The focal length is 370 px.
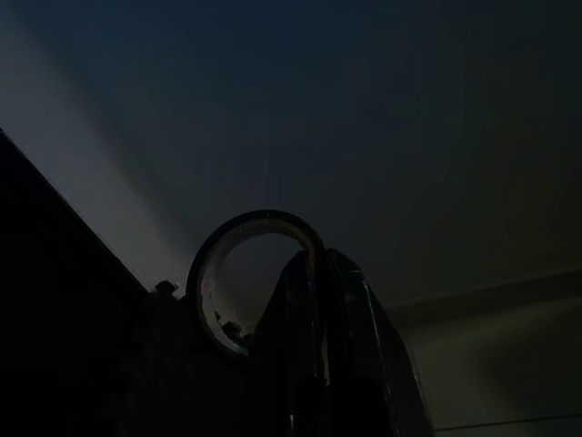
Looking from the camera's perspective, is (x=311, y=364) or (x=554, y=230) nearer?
(x=311, y=364)

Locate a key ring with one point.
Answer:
(211,274)

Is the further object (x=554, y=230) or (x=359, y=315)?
(x=554, y=230)

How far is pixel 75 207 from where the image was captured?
543 mm

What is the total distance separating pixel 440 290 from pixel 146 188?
66.8 cm

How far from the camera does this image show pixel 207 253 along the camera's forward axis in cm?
10.7

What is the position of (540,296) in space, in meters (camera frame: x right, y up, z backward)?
(0.568, -0.179, -0.864)

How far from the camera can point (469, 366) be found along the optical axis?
813 millimetres

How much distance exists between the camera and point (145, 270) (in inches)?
25.98

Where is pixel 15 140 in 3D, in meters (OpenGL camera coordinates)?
(-0.364, 0.102, -0.476)

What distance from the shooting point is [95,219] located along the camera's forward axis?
575mm

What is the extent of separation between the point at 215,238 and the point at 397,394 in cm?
6.5

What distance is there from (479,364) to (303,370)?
89.3 cm

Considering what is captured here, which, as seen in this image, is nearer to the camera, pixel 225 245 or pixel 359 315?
pixel 359 315

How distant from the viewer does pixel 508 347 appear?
82.2 centimetres

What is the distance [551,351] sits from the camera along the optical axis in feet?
2.611

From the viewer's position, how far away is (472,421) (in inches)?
29.68

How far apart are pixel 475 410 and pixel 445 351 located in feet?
0.419
